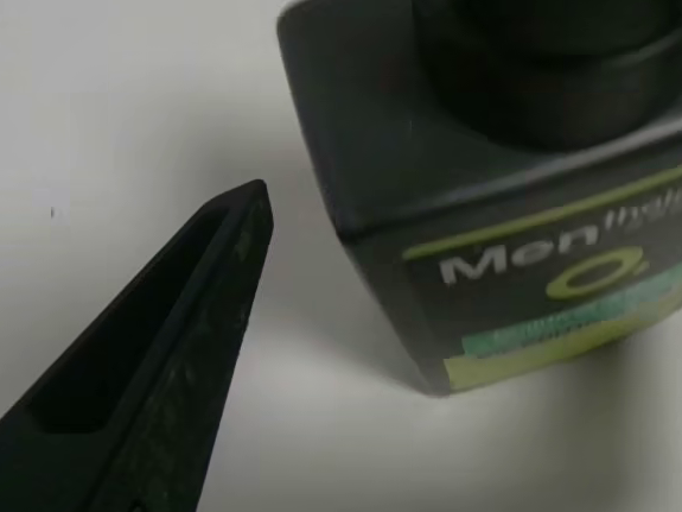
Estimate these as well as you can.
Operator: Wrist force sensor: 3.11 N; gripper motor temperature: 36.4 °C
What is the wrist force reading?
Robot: The wrist force sensor reads 3.11 N.
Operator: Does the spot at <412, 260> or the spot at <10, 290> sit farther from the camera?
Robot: spot at <10, 290>
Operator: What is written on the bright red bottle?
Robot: The bottle is black rather than red, and the large lettering on its label starts with "Men".
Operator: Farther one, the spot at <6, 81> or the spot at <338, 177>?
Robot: spot at <6, 81>
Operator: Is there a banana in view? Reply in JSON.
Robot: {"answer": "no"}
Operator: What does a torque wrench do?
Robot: It tightens a bolt or nut to a chosen torque.
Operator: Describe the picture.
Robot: A dark bottle with a green-accented label is on a pale surface, with a black, pointed gripper finger at the lower left.
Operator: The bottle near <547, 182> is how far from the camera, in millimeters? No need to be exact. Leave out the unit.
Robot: 80
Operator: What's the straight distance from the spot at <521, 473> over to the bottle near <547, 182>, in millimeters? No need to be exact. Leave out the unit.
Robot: 105
